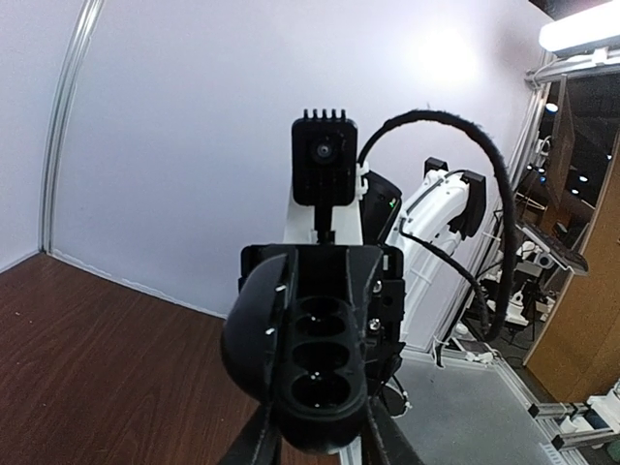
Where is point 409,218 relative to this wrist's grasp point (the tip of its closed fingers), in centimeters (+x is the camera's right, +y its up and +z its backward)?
(10.9, 8.2, -29.2)

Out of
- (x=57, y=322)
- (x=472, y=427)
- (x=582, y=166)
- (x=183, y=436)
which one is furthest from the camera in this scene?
(x=582, y=166)

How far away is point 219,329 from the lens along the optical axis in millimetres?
605

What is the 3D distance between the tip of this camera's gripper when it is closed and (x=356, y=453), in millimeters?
410

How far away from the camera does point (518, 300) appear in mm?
1169

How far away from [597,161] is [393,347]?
165.65 inches

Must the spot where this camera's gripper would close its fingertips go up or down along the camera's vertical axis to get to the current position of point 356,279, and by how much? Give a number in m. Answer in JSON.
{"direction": "up", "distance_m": 0.036}

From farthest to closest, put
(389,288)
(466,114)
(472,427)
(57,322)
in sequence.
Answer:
(466,114), (472,427), (57,322), (389,288)

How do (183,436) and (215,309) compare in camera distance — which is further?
(215,309)

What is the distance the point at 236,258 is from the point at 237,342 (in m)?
0.618

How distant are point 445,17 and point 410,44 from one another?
0.114 m

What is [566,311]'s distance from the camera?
2291mm

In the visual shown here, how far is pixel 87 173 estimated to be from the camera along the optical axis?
0.605m

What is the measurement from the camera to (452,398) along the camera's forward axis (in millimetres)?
599

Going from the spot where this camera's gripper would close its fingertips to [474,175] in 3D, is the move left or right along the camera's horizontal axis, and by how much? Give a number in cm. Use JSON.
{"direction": "right", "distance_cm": 22.0}

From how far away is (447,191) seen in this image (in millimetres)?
410

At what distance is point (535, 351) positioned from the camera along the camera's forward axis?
99.60 inches

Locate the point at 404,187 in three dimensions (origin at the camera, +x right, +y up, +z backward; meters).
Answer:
(0.179, 0.114, -0.656)

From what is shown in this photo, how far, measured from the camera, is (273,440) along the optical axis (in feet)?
0.237

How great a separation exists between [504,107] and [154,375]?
2.823 ft

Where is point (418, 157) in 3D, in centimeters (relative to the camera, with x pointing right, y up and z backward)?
(20.9, 17.6, -64.0)

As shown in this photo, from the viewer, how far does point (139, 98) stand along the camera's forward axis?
1.872 feet

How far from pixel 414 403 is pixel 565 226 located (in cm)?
374.7

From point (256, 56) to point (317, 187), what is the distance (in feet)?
1.732

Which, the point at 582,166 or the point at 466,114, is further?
the point at 582,166

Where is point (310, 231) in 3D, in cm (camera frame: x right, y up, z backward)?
(-0.5, 0.7, -19.9)

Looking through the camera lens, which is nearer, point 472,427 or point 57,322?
point 57,322
